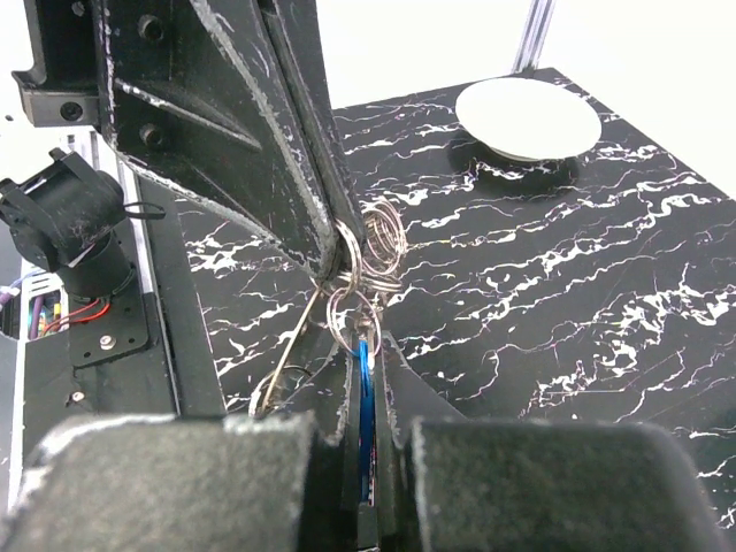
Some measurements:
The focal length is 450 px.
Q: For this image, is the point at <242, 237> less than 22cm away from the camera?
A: no
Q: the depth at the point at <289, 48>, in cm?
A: approx. 11.4cm
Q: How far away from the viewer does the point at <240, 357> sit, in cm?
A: approx. 43.6cm
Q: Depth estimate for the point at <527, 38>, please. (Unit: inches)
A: approx. 32.5in
